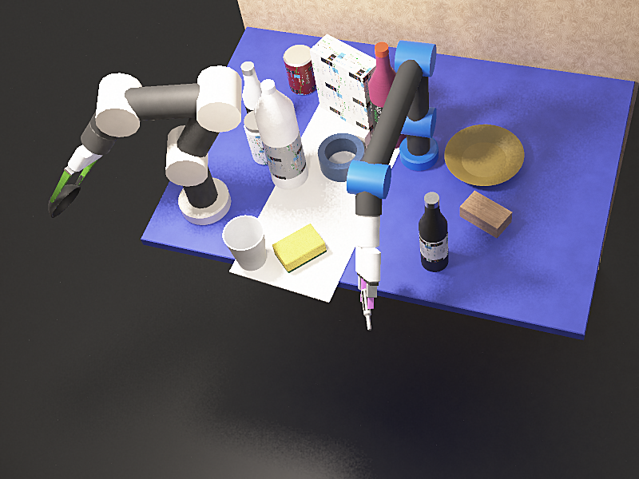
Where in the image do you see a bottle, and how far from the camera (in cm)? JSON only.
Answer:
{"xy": [433, 235], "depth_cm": 193.6}

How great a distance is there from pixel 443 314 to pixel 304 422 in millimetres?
554

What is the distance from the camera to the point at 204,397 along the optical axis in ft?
9.57

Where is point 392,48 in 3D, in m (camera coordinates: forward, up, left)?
(2.440, 0.493, -0.188)

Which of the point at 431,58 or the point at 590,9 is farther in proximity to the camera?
the point at 590,9

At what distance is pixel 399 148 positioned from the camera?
2.21 m

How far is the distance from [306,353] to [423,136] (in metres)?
1.06

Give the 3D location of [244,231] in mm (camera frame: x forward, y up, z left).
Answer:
(2100, 17, 167)

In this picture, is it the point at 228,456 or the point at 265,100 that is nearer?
the point at 265,100

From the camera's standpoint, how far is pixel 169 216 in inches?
87.67

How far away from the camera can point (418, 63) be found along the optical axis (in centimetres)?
195.8

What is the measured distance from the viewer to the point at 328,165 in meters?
2.19

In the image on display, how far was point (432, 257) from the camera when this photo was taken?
2.00 metres

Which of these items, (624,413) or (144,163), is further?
(144,163)

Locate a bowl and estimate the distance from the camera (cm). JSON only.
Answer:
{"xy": [63, 199], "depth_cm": 221.7}

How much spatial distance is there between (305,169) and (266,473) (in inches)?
39.86

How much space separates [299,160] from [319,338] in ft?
3.13

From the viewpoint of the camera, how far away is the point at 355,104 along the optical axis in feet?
7.29

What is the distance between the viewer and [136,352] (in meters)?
3.04
